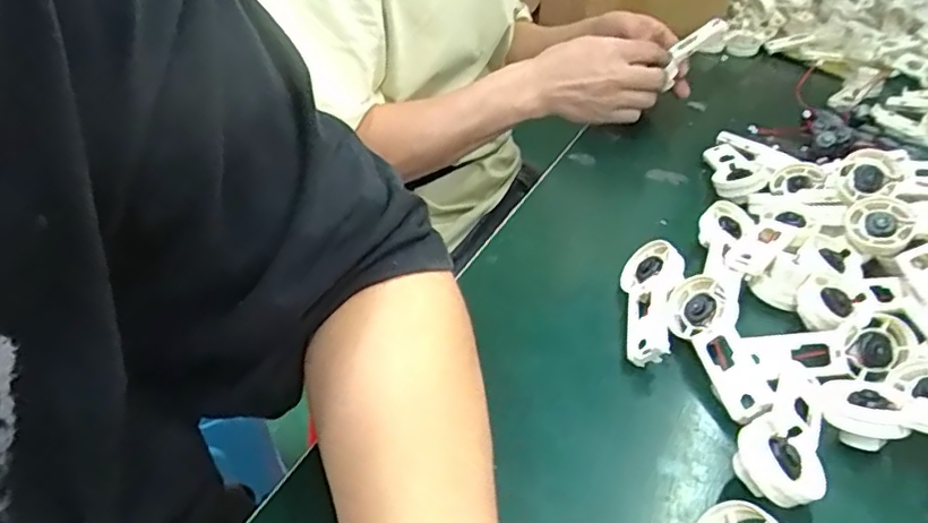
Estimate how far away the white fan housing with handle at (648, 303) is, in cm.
39.6
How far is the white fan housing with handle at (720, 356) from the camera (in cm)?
36.3
